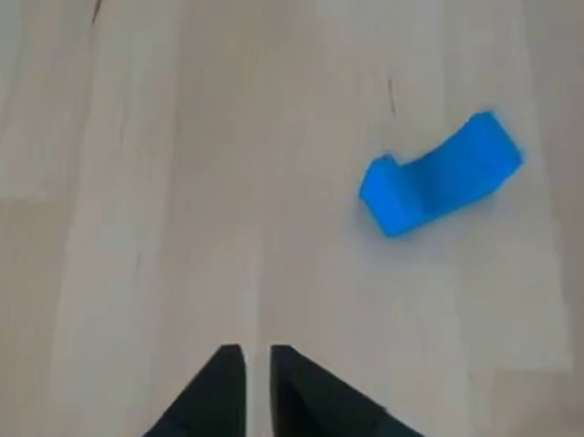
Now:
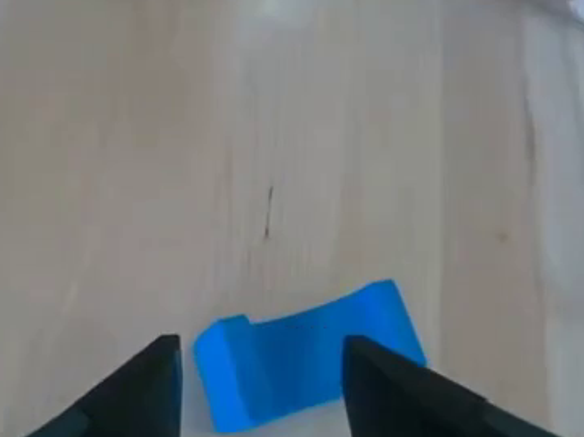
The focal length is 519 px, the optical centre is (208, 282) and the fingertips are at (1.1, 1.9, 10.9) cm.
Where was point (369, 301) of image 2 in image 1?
[476, 131]
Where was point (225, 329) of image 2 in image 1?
[380, 168]
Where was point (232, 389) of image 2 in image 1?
[393, 205]
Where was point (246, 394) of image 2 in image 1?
[405, 206]
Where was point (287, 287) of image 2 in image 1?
[415, 134]
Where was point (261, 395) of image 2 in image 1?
[416, 206]
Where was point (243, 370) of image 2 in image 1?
[399, 191]
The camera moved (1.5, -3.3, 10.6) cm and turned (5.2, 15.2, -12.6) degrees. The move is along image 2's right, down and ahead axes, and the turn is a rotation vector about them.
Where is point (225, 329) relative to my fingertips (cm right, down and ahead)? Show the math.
Match in image 1: (380, 168)
Lens distortion: small
Corrected for the turn = (380, 168) rotated by (-5.2, -15.2, 12.6) degrees = (250, 244)
Disparity in y = 244 - 329 = -85 px
Pixels from centre = 244 - 282 = -38 px
Depth = (focal length * move down - pixels from centre * move ahead) / disparity = (519 * (-3.3) - (-38) * 10.6) / (-85) = (-1712.7 - (-402.8)) / (-85) = -1309.9 / (-85) = 15.4 cm
Right of the camera = (x - centre x) * depth / focal length = (225 - 208) * 15.4 / 519 = 0.5 cm
Down from the camera = (y - centre y) * depth / focal length = (329 - 282) * 15.4 / 519 = 1.4 cm
From the fingertips = (right, down, depth) - fingertips = (0.5, 1.4, 15.4) - (1.1, 1.9, 10.9) = (-0.6, -0.5, 4.5) cm
If I closed now, would that point be between the fingertips? no
